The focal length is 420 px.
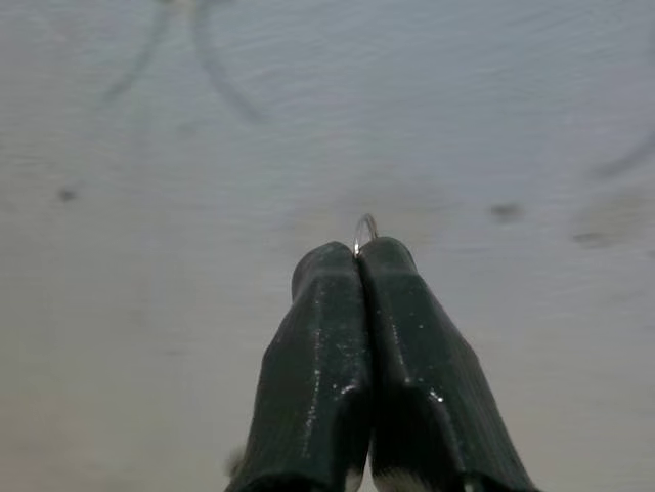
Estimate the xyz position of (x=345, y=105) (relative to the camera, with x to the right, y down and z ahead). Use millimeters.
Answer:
(8, -60, 179)

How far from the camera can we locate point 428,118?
0.169 metres

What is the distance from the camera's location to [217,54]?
0.190 meters

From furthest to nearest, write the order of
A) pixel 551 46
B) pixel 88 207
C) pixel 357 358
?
pixel 88 207 → pixel 551 46 → pixel 357 358

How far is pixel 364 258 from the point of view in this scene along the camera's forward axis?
0.086 m

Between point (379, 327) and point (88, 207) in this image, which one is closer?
point (379, 327)

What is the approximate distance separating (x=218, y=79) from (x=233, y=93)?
10 millimetres

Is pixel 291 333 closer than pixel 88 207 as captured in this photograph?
Yes

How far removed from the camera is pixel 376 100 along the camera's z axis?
0.174 metres

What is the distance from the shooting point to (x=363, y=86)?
174 millimetres

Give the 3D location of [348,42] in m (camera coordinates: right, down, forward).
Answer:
(0.009, -0.083, 0.171)

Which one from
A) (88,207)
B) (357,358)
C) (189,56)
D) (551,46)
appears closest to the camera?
(357,358)

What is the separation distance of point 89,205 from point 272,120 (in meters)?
0.128

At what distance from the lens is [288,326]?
0.067 meters

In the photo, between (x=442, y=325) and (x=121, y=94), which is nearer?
(x=442, y=325)

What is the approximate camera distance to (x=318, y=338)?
6.1 centimetres

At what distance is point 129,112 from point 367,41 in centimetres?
12.7

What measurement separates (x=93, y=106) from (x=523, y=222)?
22.0cm

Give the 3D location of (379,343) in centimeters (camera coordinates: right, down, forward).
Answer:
(0.8, 1.6, 6.3)

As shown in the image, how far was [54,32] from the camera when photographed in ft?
0.694

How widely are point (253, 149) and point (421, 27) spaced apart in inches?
3.56

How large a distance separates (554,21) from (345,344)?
0.148 m

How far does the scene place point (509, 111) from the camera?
15.9 centimetres
